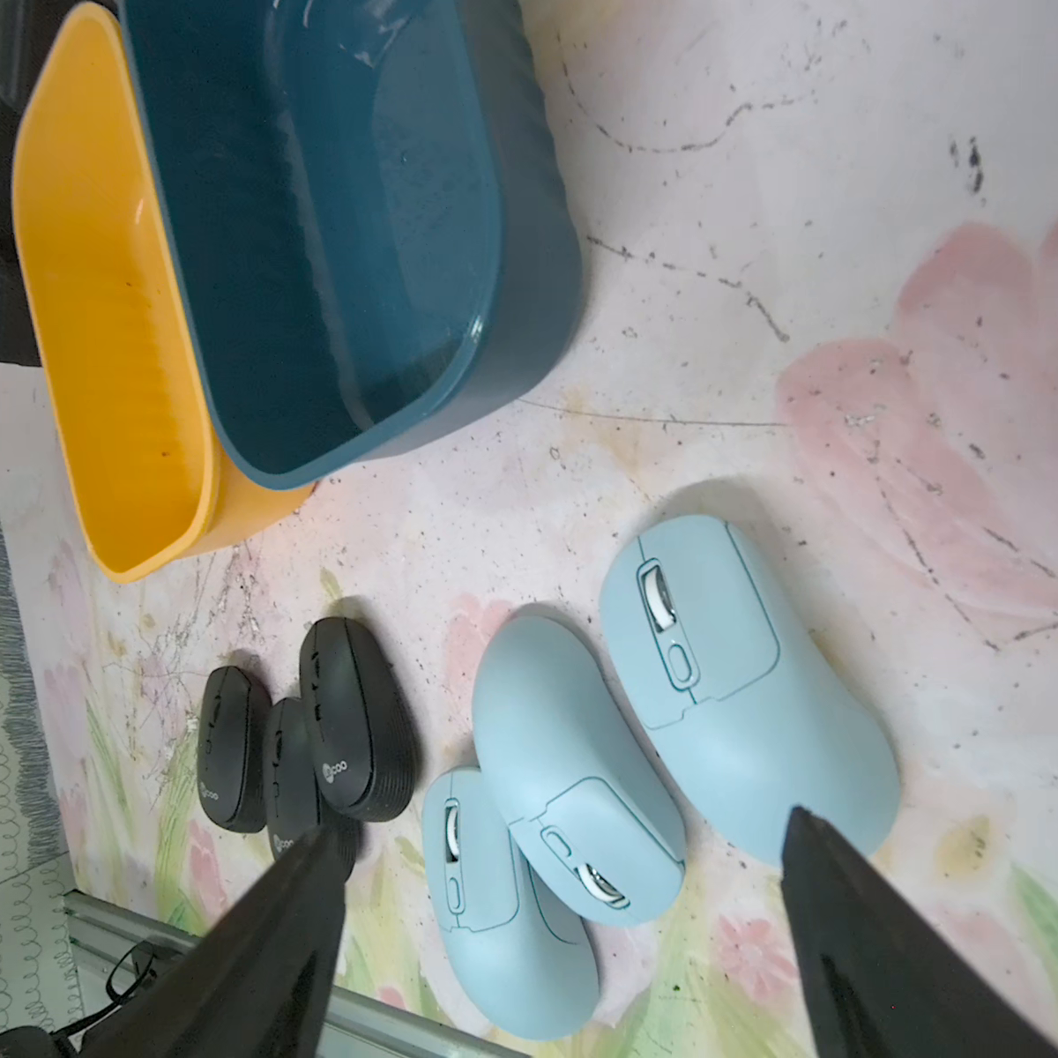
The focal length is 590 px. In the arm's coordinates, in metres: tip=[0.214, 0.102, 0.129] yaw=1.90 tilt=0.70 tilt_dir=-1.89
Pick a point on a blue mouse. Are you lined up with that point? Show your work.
Blue mouse: pixel (763, 736)
Going straight down, the gripper lands at: (732, 700)
Offset right in the image ≈ 0.008 m
Offset up in the image ≈ -0.008 m
Image right, in the arm's axes = (cos(yaw), sin(yaw)) = (cos(1.90), sin(1.90)) = (-0.323, 0.946)
Image up, in the arm's axes = (-sin(yaw), cos(yaw)) = (-0.946, -0.323)
Move = offset right × image right + offset up × image up = 0.008 × (-0.323, 0.946) + (-0.008) × (-0.946, -0.323) = (0.005, 0.010) m
Target = tip + move = (0.214, 0.102) + (0.005, 0.010) = (0.219, 0.112) m
Distance to move = √(0.005² + 0.010²) = 0.011 m
Lined up (within 0.02 m)? 0.011 < 0.02, so yes
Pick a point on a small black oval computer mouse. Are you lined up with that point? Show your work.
Small black oval computer mouse: pixel (298, 809)
Going straight down, the gripper lands at: (732, 700)
Offset right in the image ≈ -0.233 m
Offset up in the image ≈ -0.105 m
Image right, in the arm's axes = (cos(yaw), sin(yaw)) = (cos(1.90), sin(1.90)) = (-0.323, 0.946)
Image up, in the arm's axes = (-sin(yaw), cos(yaw)) = (-0.946, -0.323)
Move = offset right × image right + offset up × image up = -0.233 × (-0.323, 0.946) + (-0.105) × (-0.946, -0.323) = (0.175, -0.187) m
Target = tip + move = (0.214, 0.102) + (0.175, -0.187) = (0.389, -0.085) m
Distance to move = √(0.175² + (-0.187)²) = 0.256 m
Lined up (within 0.02 m)? 0.256 ≥ 0.02, so no
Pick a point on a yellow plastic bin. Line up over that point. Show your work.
Yellow plastic bin: pixel (163, 494)
Going straight down, the gripper lands at: (732, 700)
Offset right in the image ≈ -0.355 m
Offset up in the image ≈ 0.049 m
Image right, in the arm's axes = (cos(yaw), sin(yaw)) = (cos(1.90), sin(1.90)) = (-0.323, 0.946)
Image up, in the arm's axes = (-sin(yaw), cos(yaw)) = (-0.946, -0.323)
Move = offset right × image right + offset up × image up = -0.355 × (-0.323, 0.946) + 0.049 × (-0.946, -0.323) = (0.068, -0.352) m
Target = tip + move = (0.214, 0.102) + (0.068, -0.352) = (0.282, -0.250) m
Distance to move = √(0.068² + (-0.352)²) = 0.359 m
Lined up before moving (within 0.02 m)? 0.359 ≥ 0.02, so no
